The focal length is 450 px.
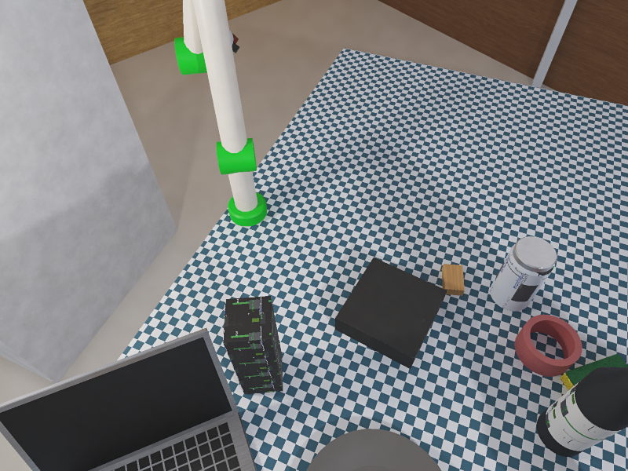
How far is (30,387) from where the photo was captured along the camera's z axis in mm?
1733

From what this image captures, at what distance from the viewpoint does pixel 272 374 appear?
74.8 cm

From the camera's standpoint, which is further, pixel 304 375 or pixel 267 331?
pixel 304 375

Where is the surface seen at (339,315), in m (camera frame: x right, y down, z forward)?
(0.048, 0.150, 0.848)

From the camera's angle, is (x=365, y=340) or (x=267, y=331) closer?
(x=267, y=331)

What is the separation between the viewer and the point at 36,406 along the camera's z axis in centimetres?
63.7

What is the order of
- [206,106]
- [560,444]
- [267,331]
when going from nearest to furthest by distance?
[267,331]
[560,444]
[206,106]

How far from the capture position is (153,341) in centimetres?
87.7

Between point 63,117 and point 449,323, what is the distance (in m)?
1.279

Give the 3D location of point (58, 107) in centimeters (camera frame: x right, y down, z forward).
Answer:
(-77.5, -38.9, 137.6)

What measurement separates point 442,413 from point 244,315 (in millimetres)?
392

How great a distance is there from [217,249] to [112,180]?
890 millimetres

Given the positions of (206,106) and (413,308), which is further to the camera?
(206,106)

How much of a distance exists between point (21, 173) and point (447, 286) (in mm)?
1231

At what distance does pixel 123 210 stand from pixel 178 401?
4.097 ft

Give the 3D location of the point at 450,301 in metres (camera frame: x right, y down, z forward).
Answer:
(0.275, 0.133, 0.917)

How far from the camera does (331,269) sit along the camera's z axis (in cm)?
97.1

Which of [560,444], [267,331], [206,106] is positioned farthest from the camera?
[206,106]

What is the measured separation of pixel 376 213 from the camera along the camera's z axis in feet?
3.500

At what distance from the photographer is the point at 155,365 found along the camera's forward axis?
2.222ft

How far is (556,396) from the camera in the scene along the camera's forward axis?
79.6 centimetres

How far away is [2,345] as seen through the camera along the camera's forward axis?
150.1cm

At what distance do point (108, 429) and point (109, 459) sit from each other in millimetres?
67
